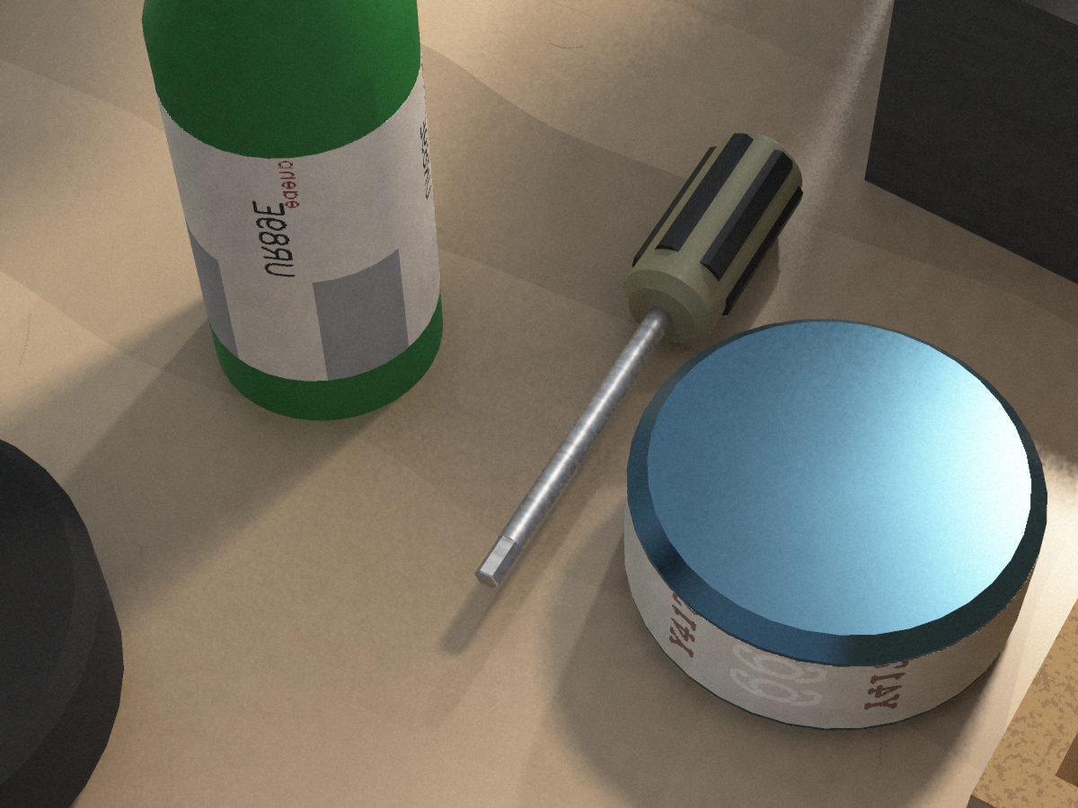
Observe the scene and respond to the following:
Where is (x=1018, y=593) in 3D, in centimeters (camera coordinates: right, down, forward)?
(9.4, 3.7, 39.7)

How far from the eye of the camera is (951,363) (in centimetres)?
42.4

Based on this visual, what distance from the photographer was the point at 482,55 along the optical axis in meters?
0.532

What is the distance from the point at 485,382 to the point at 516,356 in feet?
0.034

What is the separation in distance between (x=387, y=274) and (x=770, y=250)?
0.107 meters

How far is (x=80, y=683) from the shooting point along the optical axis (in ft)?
1.269

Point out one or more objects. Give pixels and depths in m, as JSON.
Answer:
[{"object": "can", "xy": [831, 522], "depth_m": 0.401}]

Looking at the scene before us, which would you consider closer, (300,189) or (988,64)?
(300,189)

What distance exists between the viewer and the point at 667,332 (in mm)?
466

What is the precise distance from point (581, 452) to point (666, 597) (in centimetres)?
4.8

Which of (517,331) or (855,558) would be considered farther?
(517,331)

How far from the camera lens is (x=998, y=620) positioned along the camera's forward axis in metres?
0.397

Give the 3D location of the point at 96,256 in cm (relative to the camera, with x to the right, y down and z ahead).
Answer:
(-10.7, -3.6, 49.2)

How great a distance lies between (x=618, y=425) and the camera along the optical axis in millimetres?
459

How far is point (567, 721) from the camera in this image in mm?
415

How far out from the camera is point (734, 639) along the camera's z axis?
39.2 centimetres

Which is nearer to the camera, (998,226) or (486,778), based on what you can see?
(486,778)

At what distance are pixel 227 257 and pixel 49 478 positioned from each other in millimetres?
58
